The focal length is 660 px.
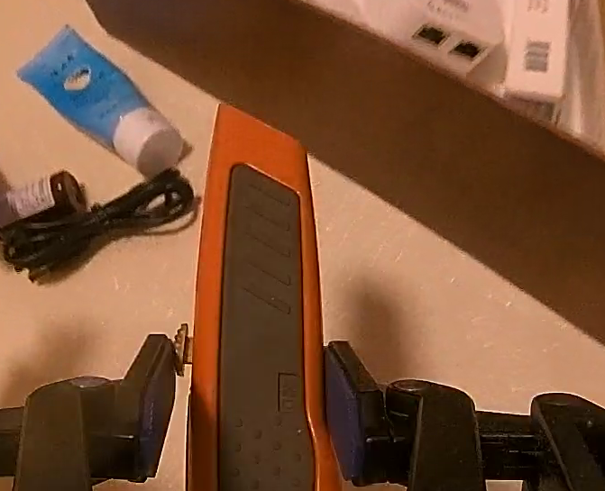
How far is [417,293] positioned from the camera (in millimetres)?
285

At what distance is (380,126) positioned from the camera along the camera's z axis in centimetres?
24.4

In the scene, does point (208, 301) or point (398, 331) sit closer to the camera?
point (208, 301)

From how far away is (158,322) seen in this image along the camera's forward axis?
0.30 meters

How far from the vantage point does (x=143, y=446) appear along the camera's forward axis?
94mm

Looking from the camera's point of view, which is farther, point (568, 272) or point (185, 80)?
point (185, 80)

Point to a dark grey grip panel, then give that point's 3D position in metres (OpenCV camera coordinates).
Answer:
(257, 291), at (-0.009, 0.010, 0.139)

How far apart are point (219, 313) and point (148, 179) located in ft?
0.68

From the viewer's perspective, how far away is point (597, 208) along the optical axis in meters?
0.19

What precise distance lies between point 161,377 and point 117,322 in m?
0.20

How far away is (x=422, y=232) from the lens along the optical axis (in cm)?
29.5

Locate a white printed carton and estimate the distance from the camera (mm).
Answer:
[542, 3], 286 mm

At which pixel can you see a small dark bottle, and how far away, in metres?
(41, 193), 0.313 metres

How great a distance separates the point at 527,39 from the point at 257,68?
0.12m

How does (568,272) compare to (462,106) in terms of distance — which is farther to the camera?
(568,272)

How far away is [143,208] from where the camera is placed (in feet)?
1.04

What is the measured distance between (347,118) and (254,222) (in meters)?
0.12

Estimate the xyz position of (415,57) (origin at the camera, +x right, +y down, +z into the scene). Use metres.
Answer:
(0.033, -0.054, 0.189)

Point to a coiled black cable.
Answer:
(105, 222)

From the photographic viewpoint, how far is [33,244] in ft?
1.01

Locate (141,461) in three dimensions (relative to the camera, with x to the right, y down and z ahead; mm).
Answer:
(-23, 32, 94)
